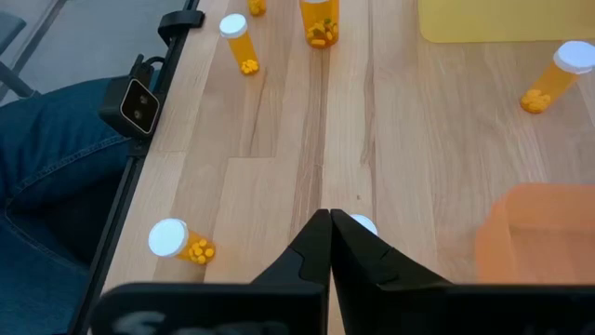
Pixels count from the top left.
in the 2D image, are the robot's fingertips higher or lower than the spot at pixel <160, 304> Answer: higher
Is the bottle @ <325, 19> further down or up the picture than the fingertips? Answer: up
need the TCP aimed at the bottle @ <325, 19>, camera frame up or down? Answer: up
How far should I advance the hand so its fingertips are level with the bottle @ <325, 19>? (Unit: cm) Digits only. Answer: 24.9
